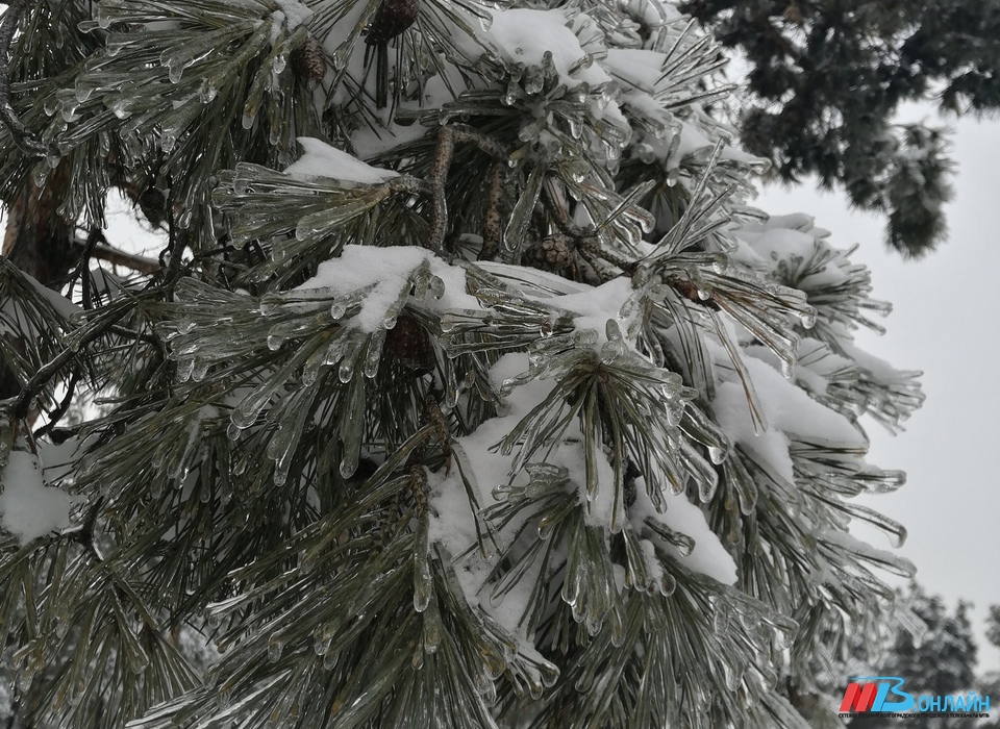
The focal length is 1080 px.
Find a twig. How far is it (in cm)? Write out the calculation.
Position in the image: (63, 361)
Endpoints: (14, 407), (158, 288)
Apparent size = sqrt((158 - 14)^2 + (407 - 288)^2) = 187 px
Actual size ≈ 14.6 cm
Distance = focal length * actual size / apparent size = 1080 * 14.6 / 187 = 84.3 cm
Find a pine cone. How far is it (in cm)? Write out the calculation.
Position in the image: (410, 345)
Endpoints: (396, 320), (427, 372)
Apparent size = sqrt((427 - 396)^2 + (372 - 320)^2) = 61 px
Actual size ≈ 3.8 cm
Distance = focal length * actual size / apparent size = 1080 * 3.8 / 61 = 67.3 cm
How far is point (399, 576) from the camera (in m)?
0.636
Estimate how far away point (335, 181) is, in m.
0.699
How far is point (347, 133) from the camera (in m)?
0.887
